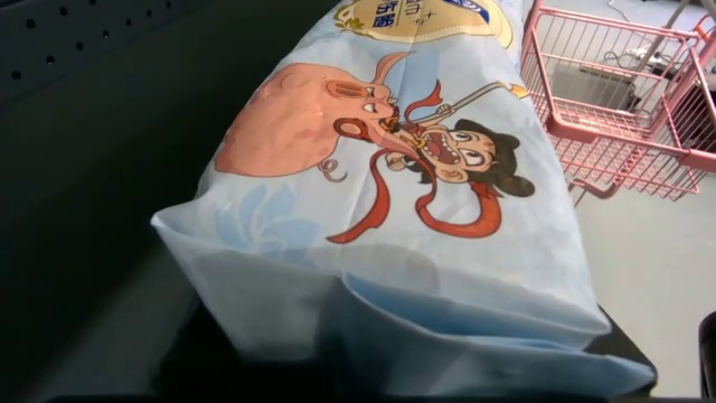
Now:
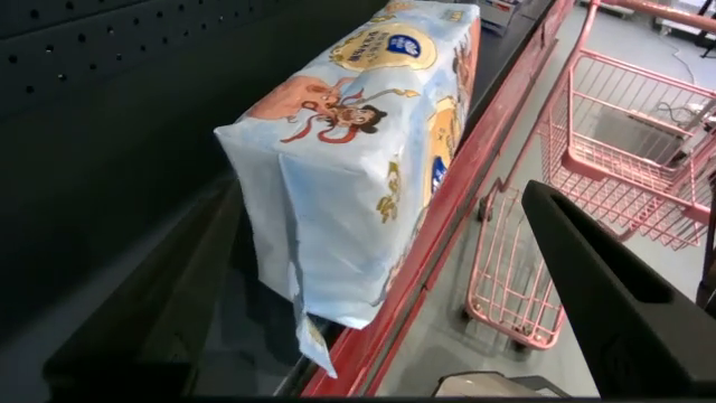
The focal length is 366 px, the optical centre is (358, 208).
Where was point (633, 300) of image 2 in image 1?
on the gripper
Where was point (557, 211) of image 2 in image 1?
on the gripper
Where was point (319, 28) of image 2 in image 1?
[260, 18]
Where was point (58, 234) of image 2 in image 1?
out of view
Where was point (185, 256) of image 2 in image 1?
on the gripper
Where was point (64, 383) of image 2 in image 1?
on the gripper
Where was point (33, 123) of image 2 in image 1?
out of view
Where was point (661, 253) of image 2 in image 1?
[640, 200]
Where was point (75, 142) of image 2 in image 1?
out of view
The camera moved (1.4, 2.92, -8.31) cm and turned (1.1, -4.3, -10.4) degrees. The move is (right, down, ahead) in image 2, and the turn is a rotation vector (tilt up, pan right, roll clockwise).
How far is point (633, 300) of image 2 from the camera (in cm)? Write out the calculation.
Same point in image 1: it moves with the camera, so can't triangulate
Estimated depth ≈ 7.7 cm
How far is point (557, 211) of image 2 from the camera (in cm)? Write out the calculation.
Same point in image 1: it moves with the camera, so can't triangulate
Estimated depth ≈ 10.6 cm
